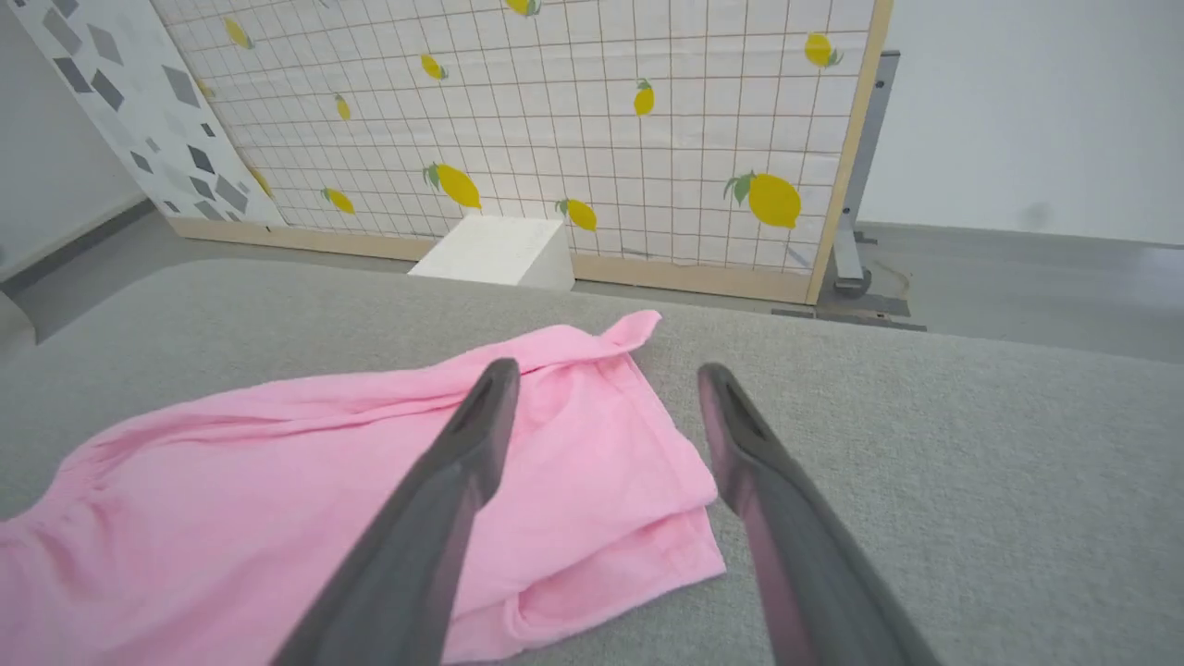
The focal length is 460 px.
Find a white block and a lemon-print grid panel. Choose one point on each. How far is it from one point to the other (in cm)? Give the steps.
White block: at (494, 252), depth ≈ 82.9 cm
Lemon-print grid panel: at (592, 112), depth ≈ 72.9 cm
Offset across the image ≈ 27.4 cm
Depth offset = 82.9 - 72.9 = 10.0 cm
Total distance = √(offset across the image² + depth offset²) = √(27.4² + 10.0²) = 29.2 cm
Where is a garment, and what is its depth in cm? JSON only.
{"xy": [592, 462], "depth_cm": 21.1}
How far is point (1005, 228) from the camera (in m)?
0.778
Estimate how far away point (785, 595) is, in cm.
6.5
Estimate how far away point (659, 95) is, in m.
0.679
